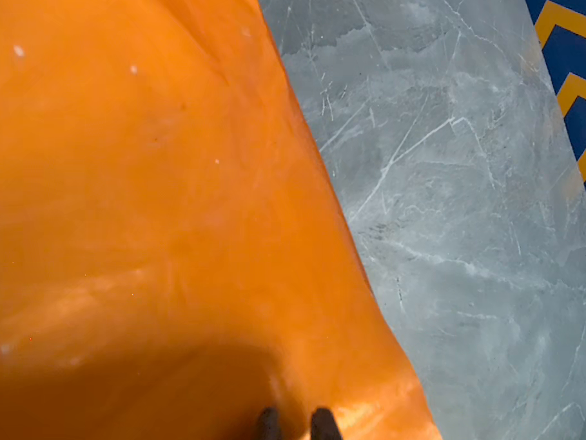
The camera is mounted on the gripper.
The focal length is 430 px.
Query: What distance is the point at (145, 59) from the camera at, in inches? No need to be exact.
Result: Approx. 3 inches.
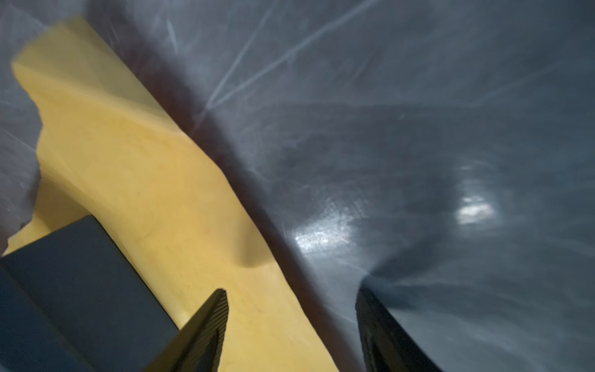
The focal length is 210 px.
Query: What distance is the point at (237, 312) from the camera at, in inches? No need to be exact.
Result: Approx. 6 inches.
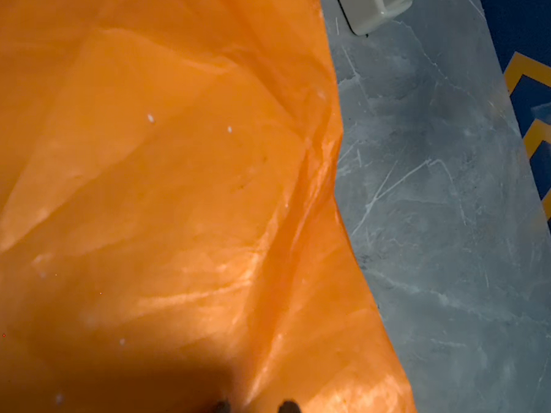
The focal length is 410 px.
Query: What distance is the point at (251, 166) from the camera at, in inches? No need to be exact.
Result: Approx. 4 inches.
